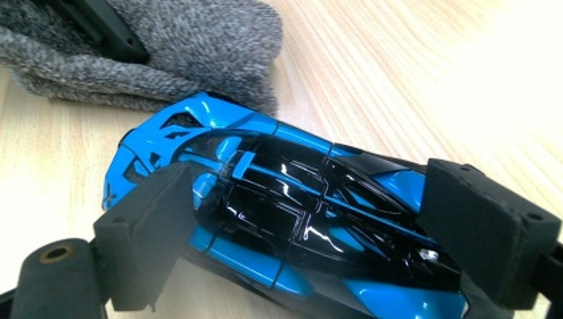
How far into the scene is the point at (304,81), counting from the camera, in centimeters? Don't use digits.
seventeen centimetres

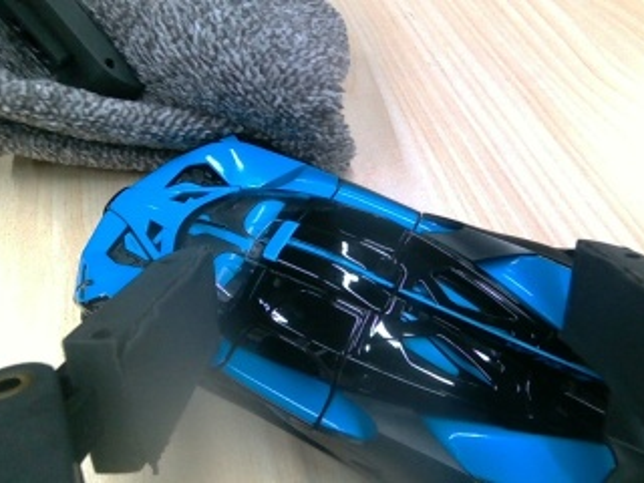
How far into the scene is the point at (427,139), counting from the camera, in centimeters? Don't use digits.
seventeen centimetres

